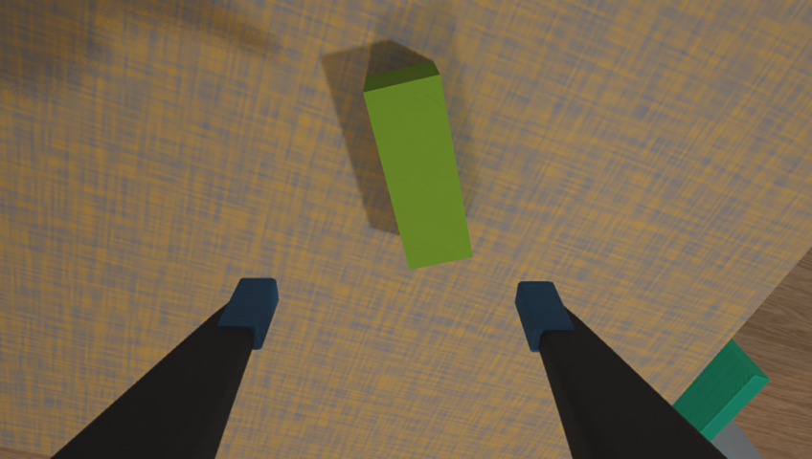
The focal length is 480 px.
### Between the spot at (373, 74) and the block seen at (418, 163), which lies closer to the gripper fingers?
block seen at (418, 163)

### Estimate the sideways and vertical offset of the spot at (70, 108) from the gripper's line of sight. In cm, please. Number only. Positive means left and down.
(+16.0, -1.0)

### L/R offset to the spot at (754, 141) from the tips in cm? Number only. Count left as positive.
-18.8

